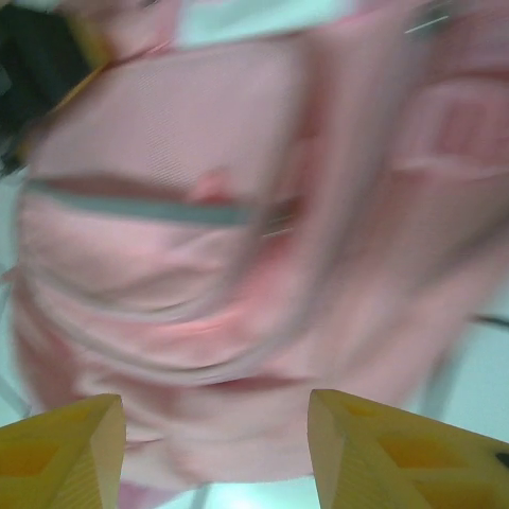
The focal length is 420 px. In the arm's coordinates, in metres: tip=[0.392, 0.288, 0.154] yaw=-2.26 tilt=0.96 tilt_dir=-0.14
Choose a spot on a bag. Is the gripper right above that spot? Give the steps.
Bag: pixel (277, 207)
Where the gripper would land: (334, 402)
Offset right in the image ~ -0.017 m
Offset up in the image ~ 0.081 m
Image right, in the arm's axes = (cos(yaw), sin(yaw)) = (cos(-2.26), sin(-2.26)) = (-0.636, -0.772)
Image up, in the arm's axes = (-sin(yaw), cos(yaw)) = (0.772, -0.636)
Move = offset right * image right + offset up * image up = -0.017 * (-0.636, -0.772) + 0.081 * (0.772, -0.636) = (0.073, -0.038) m
Goal = tip + move = (0.392, 0.288) + (0.073, -0.038) = (0.465, 0.250) m
Distance to move = sqrt(0.073**2 + (-0.038)**2) = 0.082 m
Lined up (within 0.02 m)? 0.082 >= 0.02, so no
